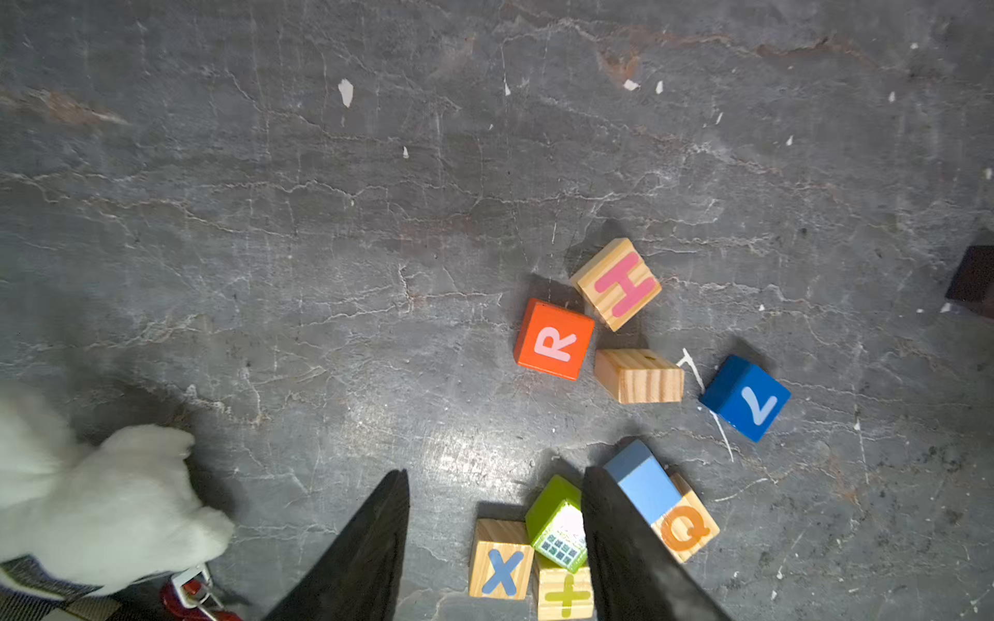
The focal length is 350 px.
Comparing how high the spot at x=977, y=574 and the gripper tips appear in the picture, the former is lower.
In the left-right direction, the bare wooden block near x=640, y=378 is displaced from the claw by 62 mm right.
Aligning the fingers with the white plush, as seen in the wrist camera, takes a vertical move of 40 mm down.
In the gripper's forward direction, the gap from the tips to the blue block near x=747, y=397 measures 70 mm.
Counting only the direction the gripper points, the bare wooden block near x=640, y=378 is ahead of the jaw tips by 57 mm.
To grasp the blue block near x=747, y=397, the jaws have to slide right.
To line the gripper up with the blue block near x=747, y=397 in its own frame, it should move 125 mm right and 32 mm down.
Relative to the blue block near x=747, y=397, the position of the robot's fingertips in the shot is lower.
